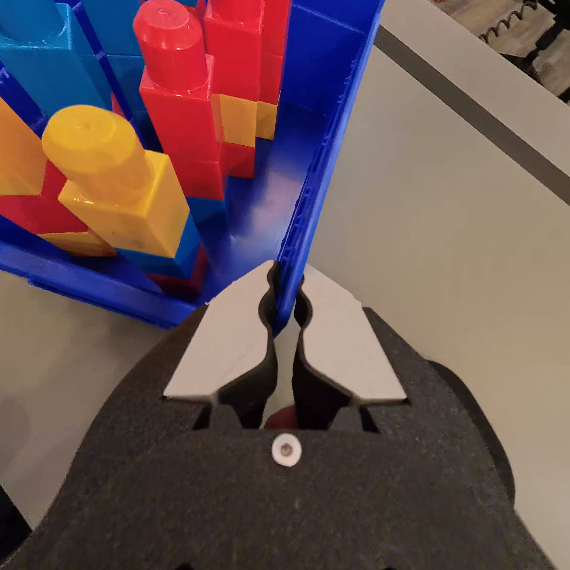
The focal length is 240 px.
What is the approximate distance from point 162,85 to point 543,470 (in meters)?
0.373

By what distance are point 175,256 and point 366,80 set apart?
1.177 feet

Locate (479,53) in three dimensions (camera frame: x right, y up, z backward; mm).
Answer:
(305, 363, -375)

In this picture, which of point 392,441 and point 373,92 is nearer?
point 392,441

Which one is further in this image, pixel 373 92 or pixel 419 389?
pixel 373 92

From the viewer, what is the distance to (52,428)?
0.520 ft

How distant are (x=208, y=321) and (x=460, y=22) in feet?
9.662

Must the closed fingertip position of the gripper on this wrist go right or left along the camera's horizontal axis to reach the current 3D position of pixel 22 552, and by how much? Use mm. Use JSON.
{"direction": "left", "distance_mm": 44}

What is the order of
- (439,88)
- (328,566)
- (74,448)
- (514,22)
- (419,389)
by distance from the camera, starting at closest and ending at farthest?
1. (328,566)
2. (419,389)
3. (74,448)
4. (439,88)
5. (514,22)

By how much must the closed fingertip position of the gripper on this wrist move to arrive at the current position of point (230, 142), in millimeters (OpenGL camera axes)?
(-43, 101, -44)

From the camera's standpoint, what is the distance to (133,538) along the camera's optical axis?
0.125ft

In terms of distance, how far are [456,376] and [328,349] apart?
7.08 inches

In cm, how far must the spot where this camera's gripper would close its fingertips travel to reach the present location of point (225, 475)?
10.9

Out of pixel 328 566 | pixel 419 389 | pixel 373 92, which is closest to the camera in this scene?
pixel 328 566

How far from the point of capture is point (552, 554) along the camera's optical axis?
180 millimetres

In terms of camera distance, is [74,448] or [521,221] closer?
[74,448]

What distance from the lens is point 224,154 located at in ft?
0.563

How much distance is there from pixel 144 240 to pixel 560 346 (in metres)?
0.367

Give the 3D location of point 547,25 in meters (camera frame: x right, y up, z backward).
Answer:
(2.211, 2.186, -2.014)

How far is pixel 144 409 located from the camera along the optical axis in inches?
2.33

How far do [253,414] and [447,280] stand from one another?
0.725ft

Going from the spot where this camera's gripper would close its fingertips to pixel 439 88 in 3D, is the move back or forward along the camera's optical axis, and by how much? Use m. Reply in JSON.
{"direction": "forward", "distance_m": 0.190}

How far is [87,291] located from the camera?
0.128 metres

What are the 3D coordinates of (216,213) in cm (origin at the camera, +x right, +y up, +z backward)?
(-5.3, 5.6, -18.6)

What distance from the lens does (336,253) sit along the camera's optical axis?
0.759 feet

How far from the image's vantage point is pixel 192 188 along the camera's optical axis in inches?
6.29

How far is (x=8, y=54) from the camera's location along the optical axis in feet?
0.344
